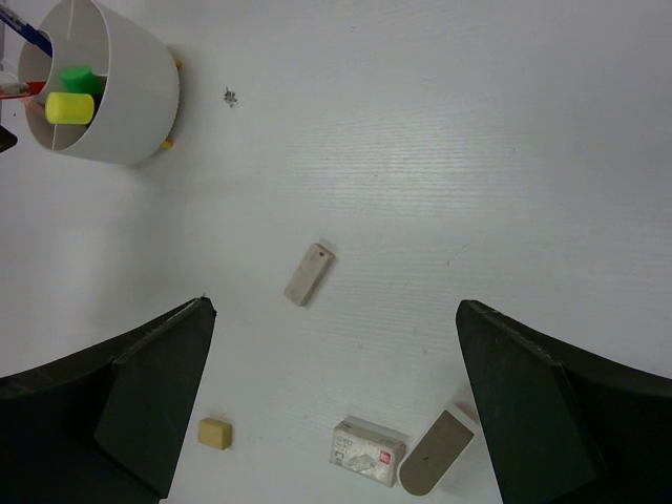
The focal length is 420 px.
the yellow-capped marker lateral side vs the fingertips = left
the yellow-capped marker depth along approach from the gripper tips (centimetres) = 22.4
the small tan block eraser seen at column 215, row 433 horizontal side vs hand = left
gripper advance to level with the long beige eraser seen at column 318, row 259 (centimetres) = 13.7
the long beige eraser seen at column 318, row 259 sideways correction (centimetres; positive means right) = -1.2
